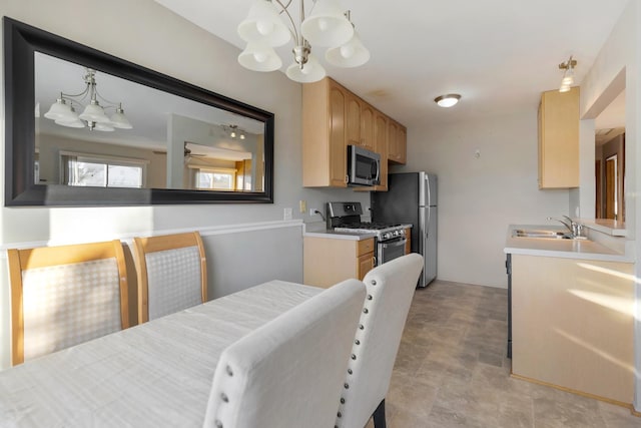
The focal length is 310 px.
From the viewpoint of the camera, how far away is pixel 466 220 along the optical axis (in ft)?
14.2

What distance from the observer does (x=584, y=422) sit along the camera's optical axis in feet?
5.26

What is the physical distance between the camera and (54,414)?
688mm

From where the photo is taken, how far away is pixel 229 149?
7.55ft

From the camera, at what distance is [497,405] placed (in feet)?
5.73

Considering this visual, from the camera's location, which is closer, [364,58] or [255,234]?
[364,58]

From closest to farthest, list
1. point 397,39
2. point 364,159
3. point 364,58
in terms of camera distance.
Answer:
point 364,58, point 397,39, point 364,159

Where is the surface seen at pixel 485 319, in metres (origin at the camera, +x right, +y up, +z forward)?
(1.61, -1.03, 3.02)

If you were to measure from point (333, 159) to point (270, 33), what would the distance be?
5.73 feet

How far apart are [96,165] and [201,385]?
129cm

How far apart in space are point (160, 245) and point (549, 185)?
353 centimetres

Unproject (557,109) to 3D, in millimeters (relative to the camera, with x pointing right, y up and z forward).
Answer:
(2362, 1039, 3086)

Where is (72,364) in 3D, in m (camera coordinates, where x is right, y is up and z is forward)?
(-0.72, -0.44, 0.90)

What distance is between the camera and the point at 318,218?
328 cm

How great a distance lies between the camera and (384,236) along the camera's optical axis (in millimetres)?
3160

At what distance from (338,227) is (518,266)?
185cm

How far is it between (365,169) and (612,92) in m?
2.04

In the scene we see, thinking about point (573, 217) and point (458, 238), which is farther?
point (458, 238)

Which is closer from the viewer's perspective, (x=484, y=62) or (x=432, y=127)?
(x=484, y=62)

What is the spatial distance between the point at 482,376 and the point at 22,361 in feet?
7.89

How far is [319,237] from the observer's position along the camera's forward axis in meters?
2.91

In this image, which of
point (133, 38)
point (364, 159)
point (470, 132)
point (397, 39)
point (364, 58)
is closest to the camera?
point (364, 58)

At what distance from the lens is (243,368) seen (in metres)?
0.41
